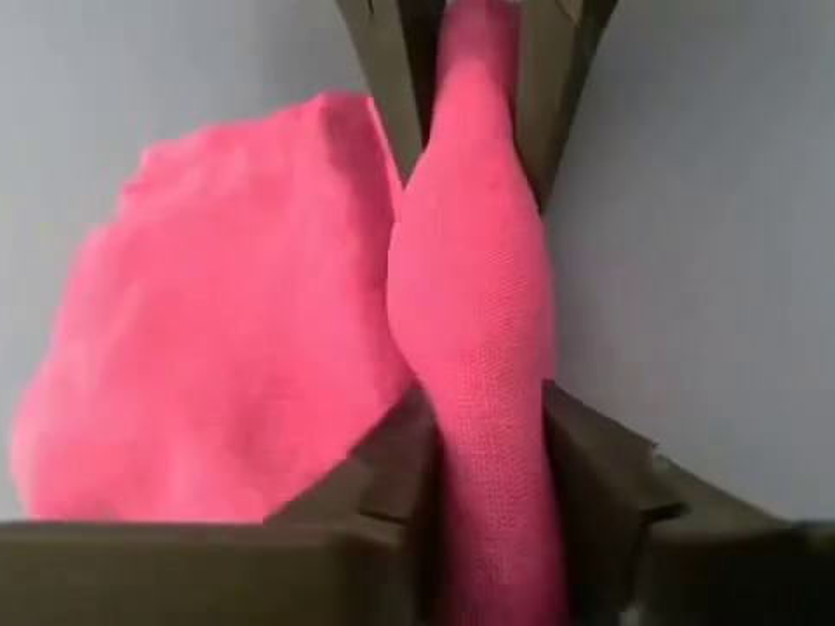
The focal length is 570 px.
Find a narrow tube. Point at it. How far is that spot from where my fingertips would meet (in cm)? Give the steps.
Where the fingertips would meet: at (486, 419), depth ≈ 11.0 cm
Narrow tube: at (474, 296), depth ≈ 9.2 cm
Forward = object depth - fingertip depth = 9.2 - 11.0 = -1.8 cm
Right of the fingertips ≈ -0.4 cm
Down from the fingertips ≈ -2.3 cm
Straight-line distance = √(forward² + right² + down²) = √((-1.8)² + (-0.4)² + (-2.3)²) = 2.9 cm
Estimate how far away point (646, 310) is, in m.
0.12
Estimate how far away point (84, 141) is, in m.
0.20
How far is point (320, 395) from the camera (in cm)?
11.9
